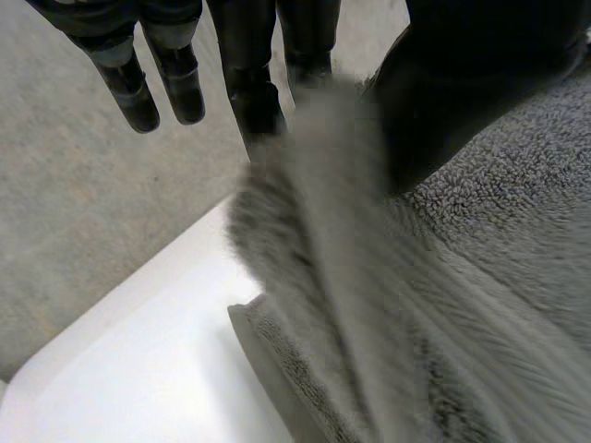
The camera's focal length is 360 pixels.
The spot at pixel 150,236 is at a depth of 605 millimeters.
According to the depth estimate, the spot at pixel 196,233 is 595 millimeters from the camera.
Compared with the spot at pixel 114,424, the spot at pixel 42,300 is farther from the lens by 226 millimeters.
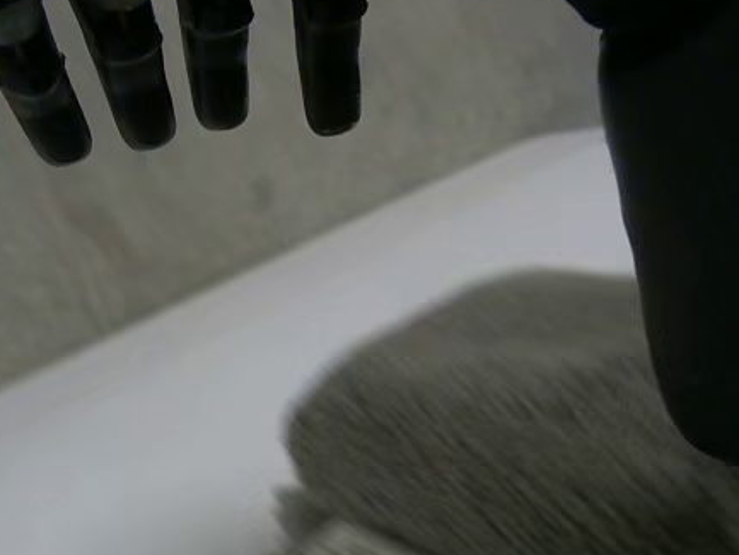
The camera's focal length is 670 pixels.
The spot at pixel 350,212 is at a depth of 818 millimeters.
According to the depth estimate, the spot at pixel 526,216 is 671 millimeters from the camera.
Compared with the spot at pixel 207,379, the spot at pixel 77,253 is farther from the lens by 149 millimeters.
